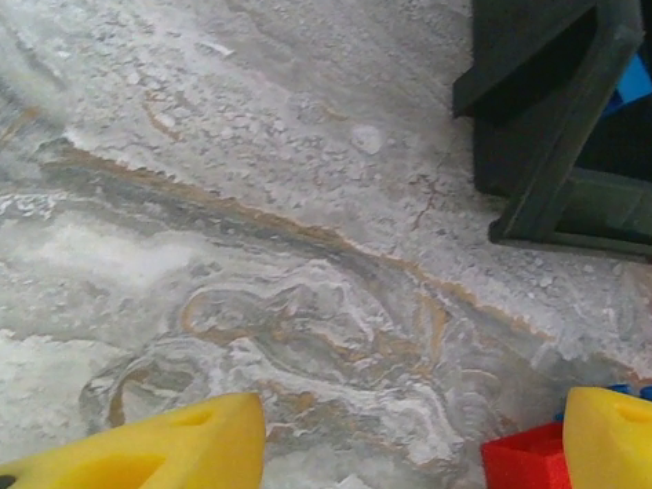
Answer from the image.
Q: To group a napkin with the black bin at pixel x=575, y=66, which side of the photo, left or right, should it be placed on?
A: right
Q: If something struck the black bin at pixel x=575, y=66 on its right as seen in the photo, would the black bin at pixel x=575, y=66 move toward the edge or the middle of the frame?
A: the middle
